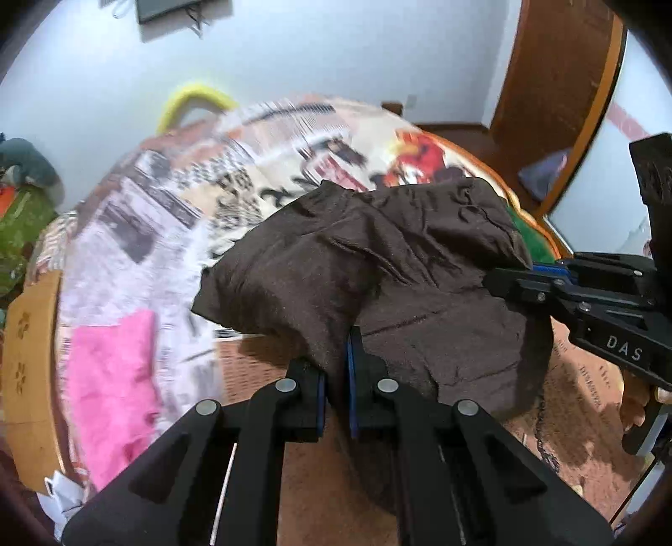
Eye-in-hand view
(1) Estimate, in the real 3D scene, the distance from the point at (326, 390) to the printed bedspread @ (177, 219). Tell me briefly.
Solution: Approximately 16.5 in.
(2) From this vantage point, how far off is the printed bedspread @ (177, 219)? Tell me briefly.
Solution: The depth is 14.8 in.
(3) How far from the camera would you say the dark brown garment @ (378, 261) is? Tell me briefly.
Solution: The dark brown garment @ (378, 261) sits about 5.4 in away.
(4) More than 87 in between the camera and the point at (545, 161)? Yes or no?
Solution: no
(5) Is it the case that the point at (326, 390) lies farther from the camera than the point at (292, 124)? Yes or no?
Solution: no
(6) Could you estimate how far the point at (167, 385) is from the camera? Tell me briefly.
Solution: Estimated at 7.5 in.
(7) Does the point at (208, 437) appear deeper in the image than the point at (497, 328)? Yes or no?
Solution: no
